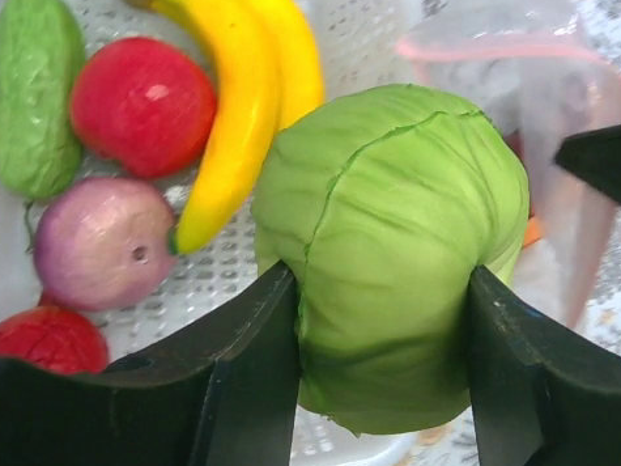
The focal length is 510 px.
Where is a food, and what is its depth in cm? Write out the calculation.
Position in the image: (141, 100)
Endpoints: (114, 158), (177, 49)
Apparent size = sqrt((177 - 114)^2 + (158 - 49)^2) = 126 px
Actual size ≈ 6.9 cm
Depth = focal length * actual size / apparent size = 510 * 6.9 / 126 = 27.9 cm
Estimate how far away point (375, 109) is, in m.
0.133
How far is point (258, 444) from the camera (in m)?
0.090
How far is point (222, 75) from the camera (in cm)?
29.5
